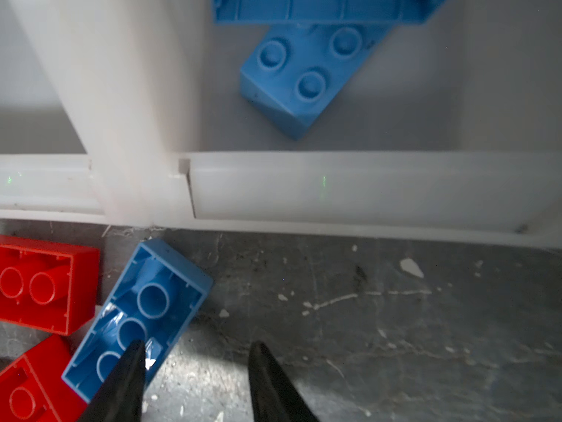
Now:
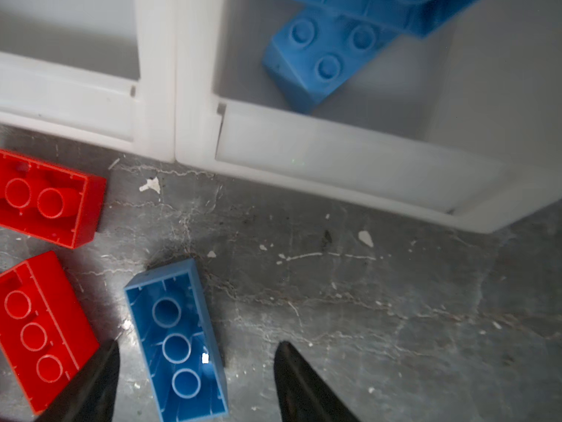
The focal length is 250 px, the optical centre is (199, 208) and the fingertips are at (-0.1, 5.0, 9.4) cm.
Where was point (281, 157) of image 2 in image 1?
[271, 202]
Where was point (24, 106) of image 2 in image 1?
[1, 199]
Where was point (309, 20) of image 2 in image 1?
[276, 40]
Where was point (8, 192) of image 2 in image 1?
[2, 283]
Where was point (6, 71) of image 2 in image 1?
out of view
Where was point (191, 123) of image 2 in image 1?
[155, 187]
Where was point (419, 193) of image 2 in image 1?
[461, 214]
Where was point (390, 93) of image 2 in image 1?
[399, 91]
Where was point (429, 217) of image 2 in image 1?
[492, 240]
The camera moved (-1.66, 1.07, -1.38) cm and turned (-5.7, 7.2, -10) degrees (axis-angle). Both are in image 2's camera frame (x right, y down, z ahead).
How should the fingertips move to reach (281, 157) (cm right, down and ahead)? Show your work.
Match in image 1: (271, 202)
Lens distortion: small
Without the rotation = (271, 202) rotated by (5.7, -7.2, 10) degrees = (240, 187)
Shift in x = 240 − 281 = -41 px
Pixels from centre = 240 − 199 = 41 px
Depth = (focal length × move right − pixels from centre × move ahead) ÷ shift = (250 × (-1.66) − 41 × (-1.38)) ÷ (-41) = (-415 − (-56.58)) ÷ (-41) = -358.42 ÷ (-41) = 8.7 cm
Right of the camera = (x − centre x) × depth ÷ focal length = (281 − 199) × 8.7 ÷ 250 = 2.9 cm
Down from the camera = (y − centre y) × depth ÷ focal length = (157 − 208) × 8.7 ÷ 250 = -1.8 cm
From the fingertips = (right, down, depth) − fingertips = (2.9, -1.8, 8.7) − (-0.1, 5.0, 9.4) = (3.0, -6.8, -0.7) cm
Between the fingers? no
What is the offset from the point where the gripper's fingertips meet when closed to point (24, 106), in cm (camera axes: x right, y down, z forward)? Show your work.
Match in image 1: (1, 199)
Lens distortion: small
Without the rotation = (1, 199) rotated by (5.7, -7.2, 10) degrees = (-52, 129)
Shift in x = -52 − 24 = -76 px
Pixels from centre = -52 − 199 = -251 px
Depth = (focal length × move right − pixels from centre × move ahead) ÷ shift = (250 × (-1.66) − (-251) × (-1.38)) ÷ (-76) = (-415 − 346.38) ÷ (-76) = -761.38 ÷ (-76) = 10.0 cm
Right of the camera ≈ -7.0 cm
Down from the camera ≈ -3.8 cm
From the fingertips = (right, down, depth) − fingertips = (-7.0, -3.8, 10.0) − (-0.1, 5.0, 9.4) = (-6.9, -8.8, 0.6) cm
Between the fingers? no
